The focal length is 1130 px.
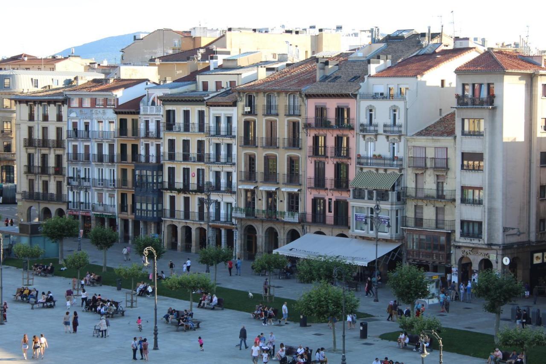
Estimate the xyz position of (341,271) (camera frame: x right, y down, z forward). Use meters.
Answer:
(4.62, 6.08, 76.88)

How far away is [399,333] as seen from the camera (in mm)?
70125

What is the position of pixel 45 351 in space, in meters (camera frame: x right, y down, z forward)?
(-13.36, 9.95, 66.38)

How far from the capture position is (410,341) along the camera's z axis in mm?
66438

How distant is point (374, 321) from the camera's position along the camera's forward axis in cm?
7475

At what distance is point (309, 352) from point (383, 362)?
17.2 feet

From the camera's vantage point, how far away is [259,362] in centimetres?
6362

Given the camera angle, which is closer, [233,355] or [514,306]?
[233,355]

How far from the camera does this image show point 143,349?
63.7m

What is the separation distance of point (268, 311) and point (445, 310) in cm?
1274

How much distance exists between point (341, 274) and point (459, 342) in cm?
1431

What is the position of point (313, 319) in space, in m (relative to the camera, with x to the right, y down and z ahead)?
(2.67, 9.10, 75.06)

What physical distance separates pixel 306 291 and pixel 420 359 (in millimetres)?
9425

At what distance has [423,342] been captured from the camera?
187 ft

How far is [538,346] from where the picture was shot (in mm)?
63875

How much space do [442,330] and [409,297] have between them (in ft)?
24.1

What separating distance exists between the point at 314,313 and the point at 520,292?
1249 cm

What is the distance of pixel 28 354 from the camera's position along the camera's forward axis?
216 feet

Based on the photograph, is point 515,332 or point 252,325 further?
point 252,325

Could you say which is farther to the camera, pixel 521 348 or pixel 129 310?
pixel 129 310

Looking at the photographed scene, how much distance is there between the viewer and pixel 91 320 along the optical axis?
76.2 meters
